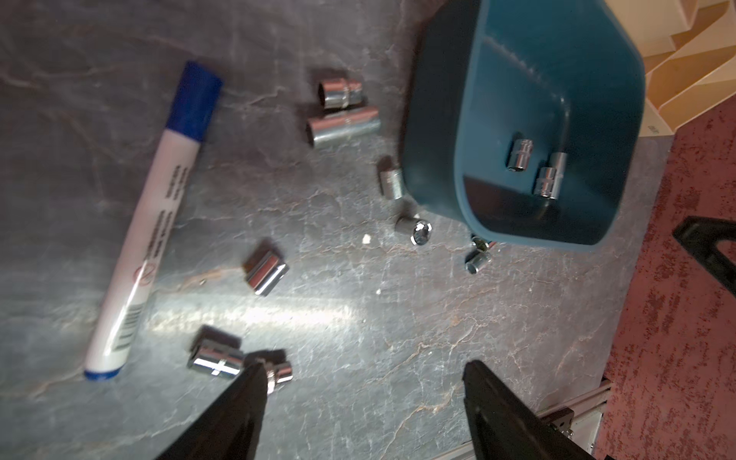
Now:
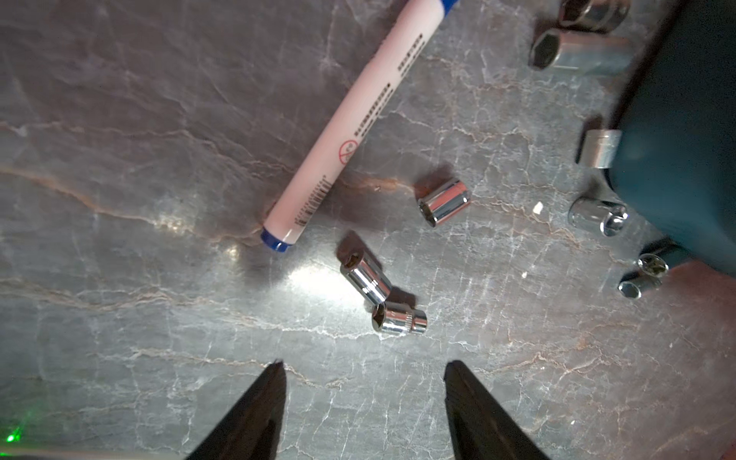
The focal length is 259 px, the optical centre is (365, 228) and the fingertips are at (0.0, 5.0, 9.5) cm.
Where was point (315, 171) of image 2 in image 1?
[119, 301]
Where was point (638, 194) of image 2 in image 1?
[436, 205]
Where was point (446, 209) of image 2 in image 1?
[266, 281]
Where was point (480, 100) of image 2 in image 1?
[274, 182]
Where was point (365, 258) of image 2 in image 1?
[206, 345]
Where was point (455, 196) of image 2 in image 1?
[271, 268]
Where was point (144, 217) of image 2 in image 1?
out of view
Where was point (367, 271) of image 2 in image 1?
[210, 356]
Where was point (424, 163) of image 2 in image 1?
[241, 246]
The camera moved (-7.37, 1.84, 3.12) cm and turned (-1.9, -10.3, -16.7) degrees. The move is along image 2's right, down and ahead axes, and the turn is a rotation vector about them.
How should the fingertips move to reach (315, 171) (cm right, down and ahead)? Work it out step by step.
Match in image 1: (119, 301)
Lens distortion: small
Without the rotation = (119, 301) rotated by (1.9, 10.3, 16.7) degrees = (188, 226)
Shift in x = 188 - 315 = -127 px
Pixels from centre = 188 - 365 = -177 px
Depth = (focal length * move right - pixels from centre * move ahead) / shift = (259 * (-7.37) - (-177) * 3.12) / (-127) = (-1908.83 - (-552.24)) / (-127) = -1356.59 / (-127) = 10.7 cm
Right of the camera: about -2.0 cm
Down from the camera: about -2.2 cm
Offset = (right, down, depth) - fingertips = (-2.0, -2.2, 10.7) - (0.0, 5.0, 9.5) = (-2.0, -7.2, 1.2) cm
Between the fingers? no
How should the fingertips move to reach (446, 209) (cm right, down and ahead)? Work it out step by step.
Match in image 1: (266, 281)
Lens distortion: small
Without the rotation = (266, 281) rotated by (1.9, 10.3, 16.7) degrees = (307, 247)
Shift in x = 307 - 446 = -139 px
Pixels from centre = 307 - 365 = -58 px
Depth = (focal length * move right - pixels from centre * move ahead) / shift = (259 * (-7.37) - (-58) * 3.12) / (-139) = (-1908.83 - (-180.96)) / (-139) = -1727.87 / (-139) = 12.4 cm
Right of the camera = (x - centre x) * depth / focal length = (446 - 365) * 12.4 / 259 = 3.9 cm
Down from the camera = (y - centre y) * depth / focal length = (209 - 228) * 12.4 / 259 = -0.9 cm
Offset = (right, down, depth) - fingertips = (3.9, -0.9, 12.4) - (0.0, 5.0, 9.5) = (3.9, -5.9, 2.9) cm
Between the fingers? no
